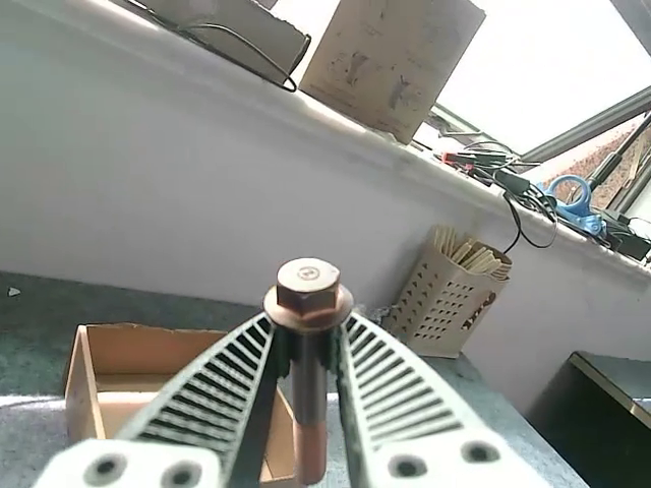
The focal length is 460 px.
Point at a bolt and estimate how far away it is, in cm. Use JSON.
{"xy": [308, 280], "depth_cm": 11.8}
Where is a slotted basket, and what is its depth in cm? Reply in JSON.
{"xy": [444, 302], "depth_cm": 68.2}
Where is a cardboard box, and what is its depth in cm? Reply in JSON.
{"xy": [385, 60], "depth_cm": 53.8}
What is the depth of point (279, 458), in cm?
37.3
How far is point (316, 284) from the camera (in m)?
0.12
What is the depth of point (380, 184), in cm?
60.6
